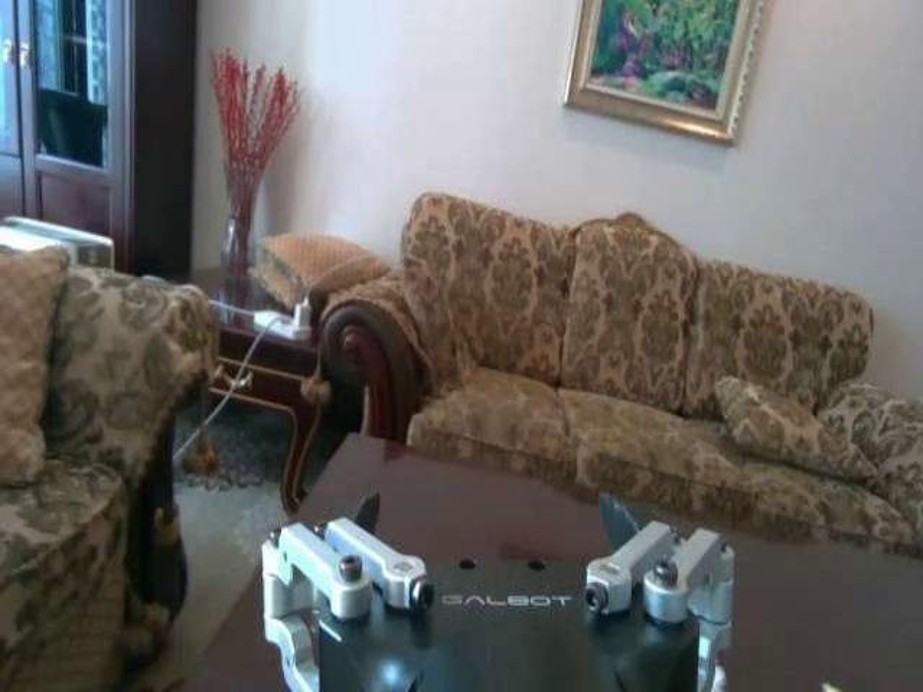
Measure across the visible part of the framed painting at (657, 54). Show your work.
Actual span ≈ 78.3 cm
Opposite edges: (575, 38), (749, 73)
Span in the image = √((749 - 575)² + (73 - 38)²) = 177 px
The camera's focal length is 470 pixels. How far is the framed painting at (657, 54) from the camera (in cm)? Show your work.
Depth = focal length · actual span / span in the image = 470 · 78.3 / 177 = 207.9 cm
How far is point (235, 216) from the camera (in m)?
2.130
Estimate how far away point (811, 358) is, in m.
1.914
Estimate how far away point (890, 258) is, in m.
2.158
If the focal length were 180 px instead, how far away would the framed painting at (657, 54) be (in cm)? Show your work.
Depth = focal length · actual span / span in the image = 180 · 78.3 / 177 = 79.6 cm
